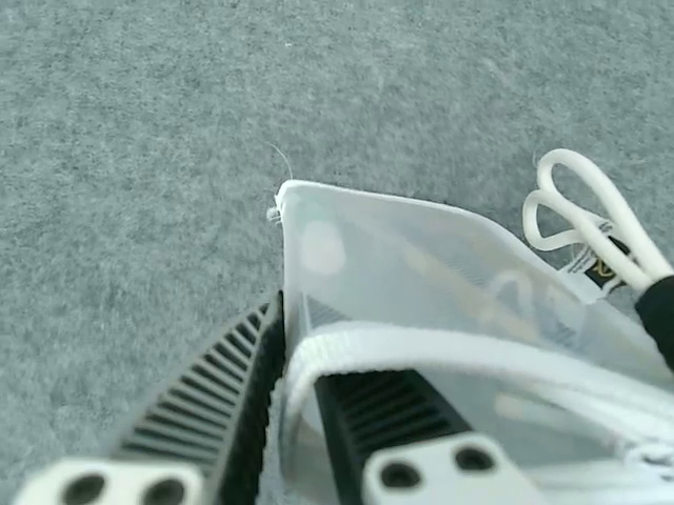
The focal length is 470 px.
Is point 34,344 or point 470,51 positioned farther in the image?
point 470,51

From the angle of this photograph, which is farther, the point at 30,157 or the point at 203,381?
the point at 30,157

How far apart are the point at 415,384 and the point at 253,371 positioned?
0.111 ft

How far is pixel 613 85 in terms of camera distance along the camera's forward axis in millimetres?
400

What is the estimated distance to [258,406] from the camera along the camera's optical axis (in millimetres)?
103

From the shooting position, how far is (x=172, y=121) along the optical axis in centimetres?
34.7

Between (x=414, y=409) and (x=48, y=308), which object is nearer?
(x=414, y=409)

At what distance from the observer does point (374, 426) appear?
87 millimetres

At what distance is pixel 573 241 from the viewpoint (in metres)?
0.282

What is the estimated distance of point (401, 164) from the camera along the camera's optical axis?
35.2 centimetres

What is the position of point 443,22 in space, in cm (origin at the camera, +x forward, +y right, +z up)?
(40.4, 9.0, 19.7)

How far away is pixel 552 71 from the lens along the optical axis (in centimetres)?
39.9

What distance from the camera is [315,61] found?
0.376m

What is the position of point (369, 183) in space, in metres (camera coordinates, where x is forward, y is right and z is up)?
(0.344, 0.023, 0.052)

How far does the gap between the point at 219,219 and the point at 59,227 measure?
0.103 meters

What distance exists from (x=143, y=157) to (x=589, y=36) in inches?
15.13

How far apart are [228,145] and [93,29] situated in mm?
145

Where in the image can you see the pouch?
[421, 273]
